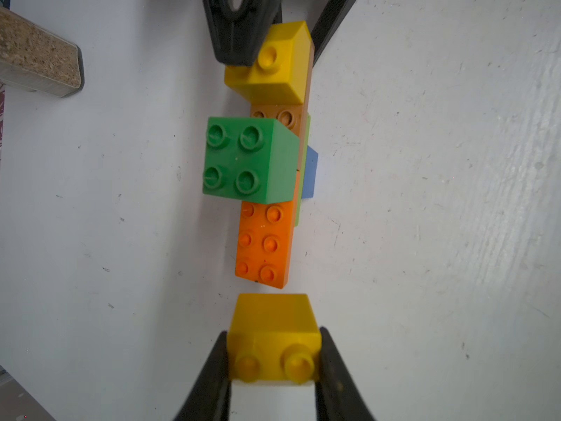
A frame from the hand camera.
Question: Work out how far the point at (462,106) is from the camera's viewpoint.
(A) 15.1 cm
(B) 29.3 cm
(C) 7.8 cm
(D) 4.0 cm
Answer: A

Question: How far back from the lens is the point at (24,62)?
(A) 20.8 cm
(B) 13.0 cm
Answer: A

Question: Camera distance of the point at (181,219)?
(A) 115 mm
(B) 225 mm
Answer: B

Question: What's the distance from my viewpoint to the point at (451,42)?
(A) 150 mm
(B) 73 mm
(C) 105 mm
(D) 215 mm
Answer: A

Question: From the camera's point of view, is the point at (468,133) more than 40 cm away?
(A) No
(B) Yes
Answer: A

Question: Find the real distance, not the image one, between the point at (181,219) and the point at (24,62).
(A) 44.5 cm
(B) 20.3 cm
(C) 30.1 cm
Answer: B

